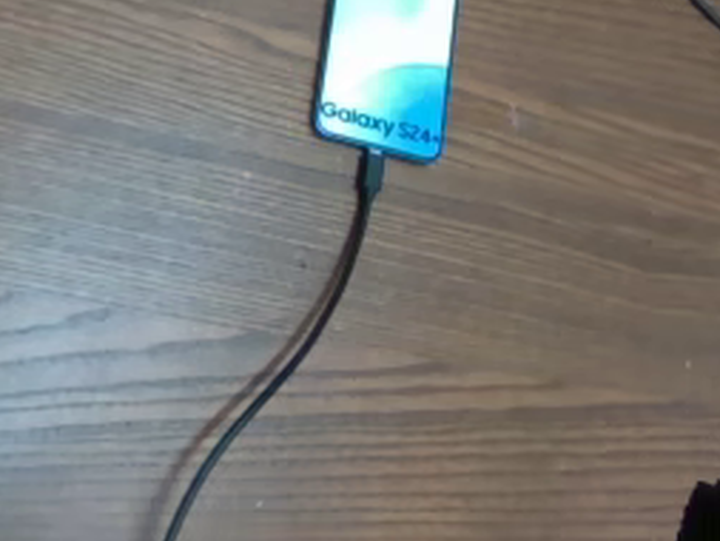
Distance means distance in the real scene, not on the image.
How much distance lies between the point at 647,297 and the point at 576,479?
0.383ft

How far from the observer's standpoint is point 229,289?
0.459 metres

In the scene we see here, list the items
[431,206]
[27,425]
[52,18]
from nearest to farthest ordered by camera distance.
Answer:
1. [27,425]
2. [52,18]
3. [431,206]

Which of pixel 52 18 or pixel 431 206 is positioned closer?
pixel 52 18

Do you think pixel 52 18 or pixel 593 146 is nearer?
pixel 52 18

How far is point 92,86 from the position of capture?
1.444ft

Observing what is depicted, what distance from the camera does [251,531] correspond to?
0.449 m

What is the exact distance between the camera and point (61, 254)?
423 mm

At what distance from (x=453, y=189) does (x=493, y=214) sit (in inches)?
1.09

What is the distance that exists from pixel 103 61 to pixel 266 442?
0.673ft

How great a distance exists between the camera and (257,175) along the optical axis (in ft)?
1.555

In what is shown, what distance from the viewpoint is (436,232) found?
0.518 m

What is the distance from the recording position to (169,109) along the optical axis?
457 mm

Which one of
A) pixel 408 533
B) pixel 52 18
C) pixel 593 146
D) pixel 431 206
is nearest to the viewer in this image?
pixel 52 18

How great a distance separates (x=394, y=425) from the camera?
490 mm

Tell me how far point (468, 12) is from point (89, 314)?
0.283m

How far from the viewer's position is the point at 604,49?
23.19 inches

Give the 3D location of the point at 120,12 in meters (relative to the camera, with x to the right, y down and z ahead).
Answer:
(-0.121, -0.131, 0.452)

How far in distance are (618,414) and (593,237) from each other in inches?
3.93

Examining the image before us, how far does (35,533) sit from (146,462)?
5.9 centimetres

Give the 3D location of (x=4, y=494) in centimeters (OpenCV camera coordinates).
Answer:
(-15.9, 10.0, 40.0)

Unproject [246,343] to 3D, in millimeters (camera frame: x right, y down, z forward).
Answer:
(-57, 36, 459)

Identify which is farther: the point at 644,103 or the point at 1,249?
the point at 644,103
